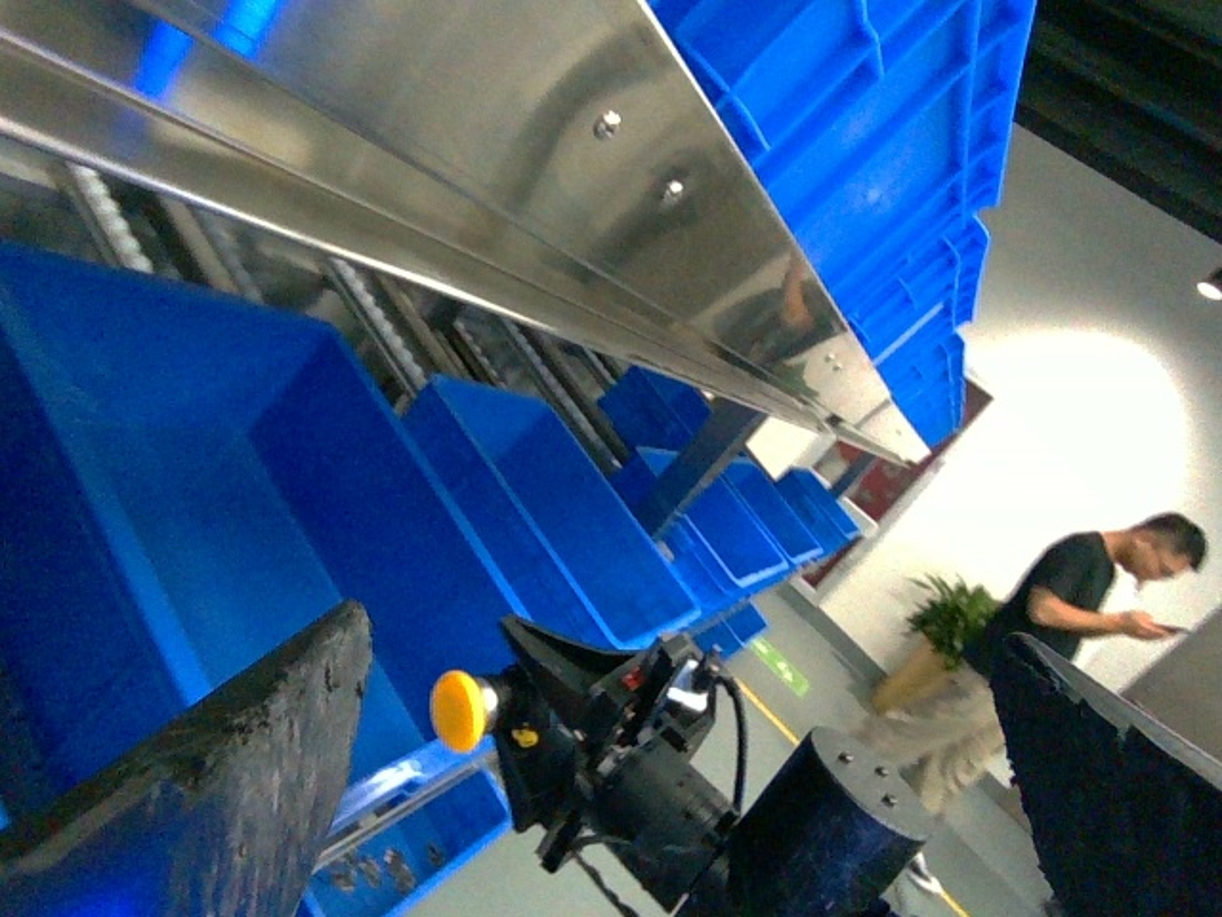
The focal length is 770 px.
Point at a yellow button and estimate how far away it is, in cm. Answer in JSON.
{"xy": [461, 715], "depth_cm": 36.0}
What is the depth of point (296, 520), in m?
0.762
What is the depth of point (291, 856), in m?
0.078
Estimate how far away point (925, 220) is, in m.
0.556
